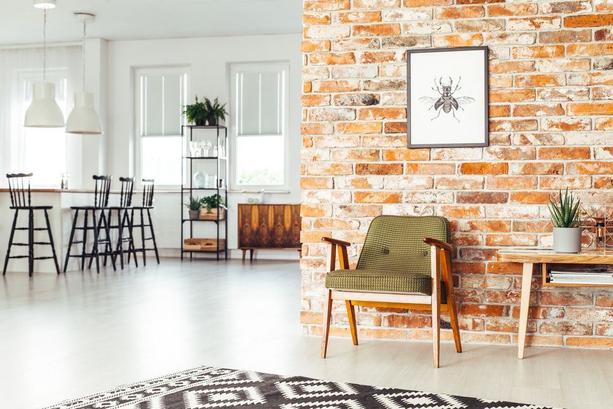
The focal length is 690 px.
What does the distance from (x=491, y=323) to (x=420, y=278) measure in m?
0.77

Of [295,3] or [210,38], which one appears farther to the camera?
[210,38]

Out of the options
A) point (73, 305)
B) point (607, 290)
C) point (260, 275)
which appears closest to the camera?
point (607, 290)

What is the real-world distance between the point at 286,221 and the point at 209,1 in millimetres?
2909

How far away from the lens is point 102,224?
8.77 metres

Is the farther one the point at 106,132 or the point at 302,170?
the point at 106,132

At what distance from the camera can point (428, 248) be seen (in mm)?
3779

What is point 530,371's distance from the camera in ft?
10.6

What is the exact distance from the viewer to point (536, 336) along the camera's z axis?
3.79 m

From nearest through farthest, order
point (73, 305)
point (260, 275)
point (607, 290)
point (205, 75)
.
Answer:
point (607, 290), point (73, 305), point (260, 275), point (205, 75)

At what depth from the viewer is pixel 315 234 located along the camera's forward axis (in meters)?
4.04

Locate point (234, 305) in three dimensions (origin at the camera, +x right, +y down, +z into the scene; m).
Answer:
(-0.55, 0.77, 5.24)

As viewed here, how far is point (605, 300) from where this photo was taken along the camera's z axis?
3725 mm

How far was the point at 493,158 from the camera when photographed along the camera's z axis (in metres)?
3.83

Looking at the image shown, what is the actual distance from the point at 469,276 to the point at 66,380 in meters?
2.18

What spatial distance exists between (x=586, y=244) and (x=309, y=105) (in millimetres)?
1741

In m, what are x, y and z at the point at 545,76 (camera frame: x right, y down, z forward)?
(1.32, -0.71, 3.78)

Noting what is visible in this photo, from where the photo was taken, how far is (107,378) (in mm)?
3041

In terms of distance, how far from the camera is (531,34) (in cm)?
378

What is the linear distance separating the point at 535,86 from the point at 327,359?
6.15ft

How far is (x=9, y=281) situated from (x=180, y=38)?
4.46 metres

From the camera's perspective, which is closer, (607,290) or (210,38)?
(607,290)

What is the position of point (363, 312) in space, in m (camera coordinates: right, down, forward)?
(0.33, 0.63, 3.99)
